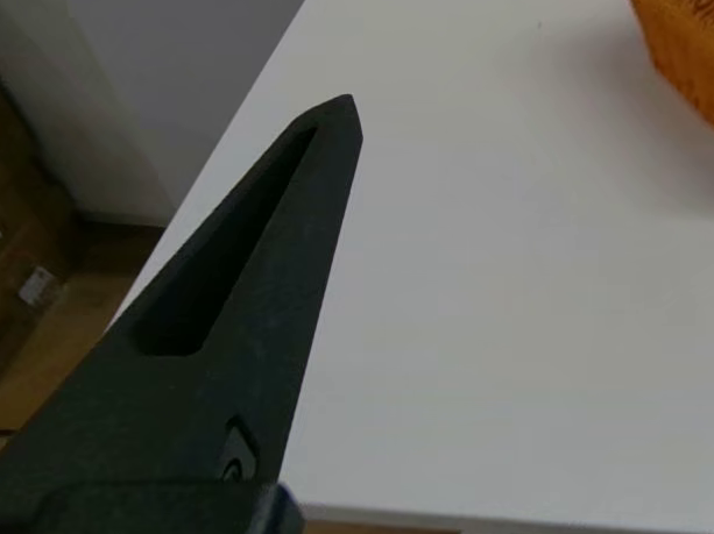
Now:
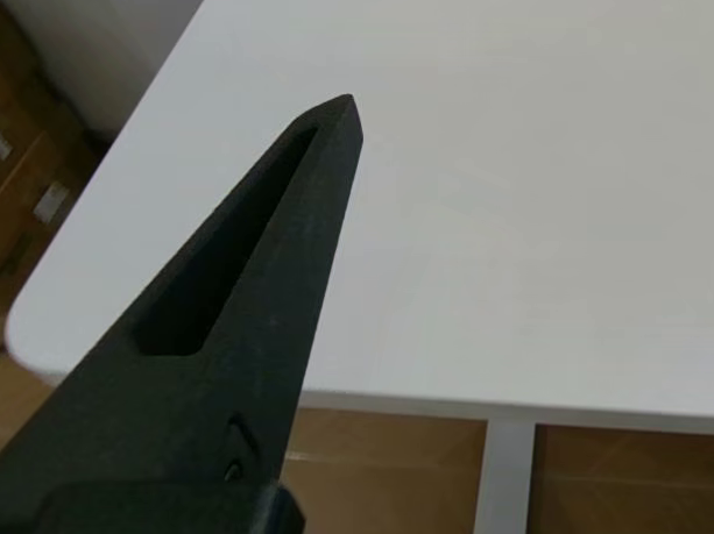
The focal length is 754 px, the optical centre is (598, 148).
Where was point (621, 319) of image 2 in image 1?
[593, 439]
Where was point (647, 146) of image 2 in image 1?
[618, 275]
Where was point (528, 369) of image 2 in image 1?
[509, 485]
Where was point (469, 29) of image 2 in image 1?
[463, 162]
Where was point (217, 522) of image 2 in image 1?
on the gripper
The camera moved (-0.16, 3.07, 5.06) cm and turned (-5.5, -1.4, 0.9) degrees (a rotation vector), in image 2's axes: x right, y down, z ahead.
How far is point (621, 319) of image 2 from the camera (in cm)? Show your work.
Same point in image 1: (593, 439)
Lens distortion: small
Corrected for the turn = (593, 439) rotated by (5.5, 1.4, -0.9) degrees = (615, 359)
Shift in y = 359 - 319 = 40 px
Pixels from centre = 359 - 148 = 211 px
Depth = (focal length * move down - pixels from centre * move ahead) / shift = (754 * 3.07 - 211 * 5.06) / 40 = (2314.78 - 1067.66) / 40 = 1247.12 / 40 = 31.2 cm
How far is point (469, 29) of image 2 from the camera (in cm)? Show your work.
Same point in image 1: (463, 162)
Lens distortion: small
Corrected for the turn = (463, 162) rotated by (5.5, 1.4, -0.9) degrees = (481, 92)
Shift in y = 92 - 29 = 63 px
Pixels from centre = 92 - 148 = -56 px
Depth = (focal length * move down - pixels from centre * move ahead) / shift = (754 * 3.07 - (-56) * 5.06) / 63 = (2314.78 - (-283.36)) / 63 = 2598.14 / 63 = 41.2 cm
